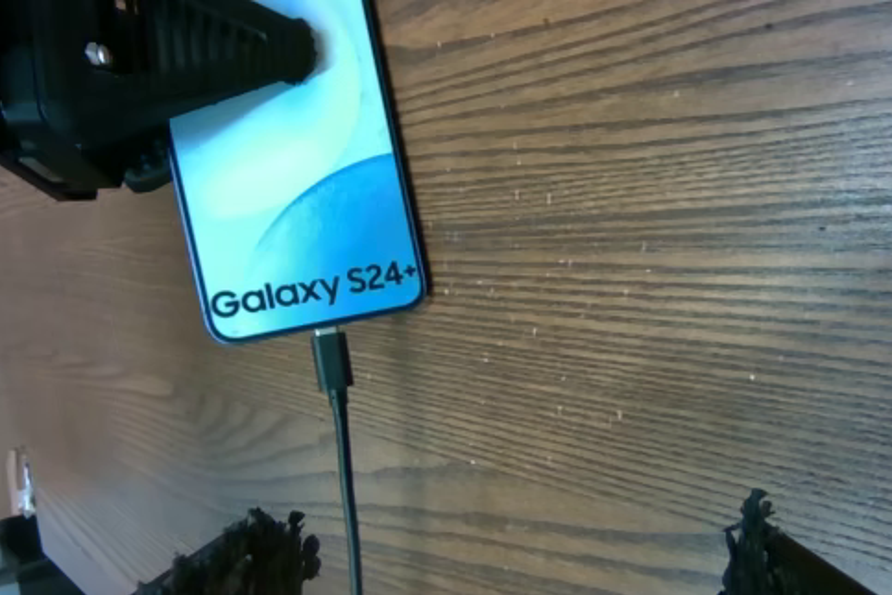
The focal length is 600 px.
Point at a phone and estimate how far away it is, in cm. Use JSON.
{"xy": [289, 163], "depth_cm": 22.3}
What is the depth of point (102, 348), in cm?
46.9
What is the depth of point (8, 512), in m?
0.69
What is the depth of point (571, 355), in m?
0.19
